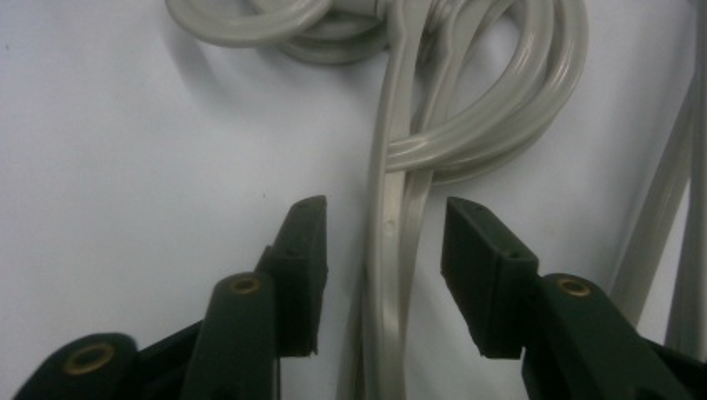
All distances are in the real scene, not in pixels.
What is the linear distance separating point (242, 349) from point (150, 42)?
0.459ft

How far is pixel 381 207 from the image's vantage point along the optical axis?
89 mm

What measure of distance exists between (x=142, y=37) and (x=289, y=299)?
0.133 m

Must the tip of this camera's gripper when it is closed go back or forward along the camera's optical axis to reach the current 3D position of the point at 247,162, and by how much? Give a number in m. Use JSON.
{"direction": "forward", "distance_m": 0.020}

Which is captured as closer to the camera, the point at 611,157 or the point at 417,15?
the point at 417,15

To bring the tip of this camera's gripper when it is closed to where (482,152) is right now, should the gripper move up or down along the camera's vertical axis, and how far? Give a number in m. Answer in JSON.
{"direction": "up", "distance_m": 0.025}

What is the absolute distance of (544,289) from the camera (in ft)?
0.219

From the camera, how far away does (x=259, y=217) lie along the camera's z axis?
127 millimetres

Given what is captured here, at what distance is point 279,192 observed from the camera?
130mm

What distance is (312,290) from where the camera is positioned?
0.244 feet

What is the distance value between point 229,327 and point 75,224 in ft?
0.323

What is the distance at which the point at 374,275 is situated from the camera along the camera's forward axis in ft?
0.283

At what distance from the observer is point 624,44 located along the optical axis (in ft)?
0.536

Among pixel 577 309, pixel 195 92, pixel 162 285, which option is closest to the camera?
pixel 577 309

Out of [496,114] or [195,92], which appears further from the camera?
[195,92]

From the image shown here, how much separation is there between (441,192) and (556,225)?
0.045 meters

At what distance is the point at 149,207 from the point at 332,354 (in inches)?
3.15

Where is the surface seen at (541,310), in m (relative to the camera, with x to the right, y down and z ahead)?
(0.035, 0.020, 0.066)

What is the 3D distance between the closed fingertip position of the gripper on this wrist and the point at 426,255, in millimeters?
26

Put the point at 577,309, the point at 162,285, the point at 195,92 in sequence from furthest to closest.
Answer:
the point at 195,92 > the point at 162,285 > the point at 577,309

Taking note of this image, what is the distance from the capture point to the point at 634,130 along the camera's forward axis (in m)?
0.151

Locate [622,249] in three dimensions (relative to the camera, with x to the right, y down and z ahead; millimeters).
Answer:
(102, 18, 135)

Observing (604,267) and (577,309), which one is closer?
(577,309)

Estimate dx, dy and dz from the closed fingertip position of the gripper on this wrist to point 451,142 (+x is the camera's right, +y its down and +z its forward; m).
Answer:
(0.022, -0.027, 0.002)

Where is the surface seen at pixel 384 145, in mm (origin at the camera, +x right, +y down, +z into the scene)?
(8, -14, 93)

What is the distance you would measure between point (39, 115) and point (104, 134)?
2.5cm

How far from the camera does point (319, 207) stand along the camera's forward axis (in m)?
0.093
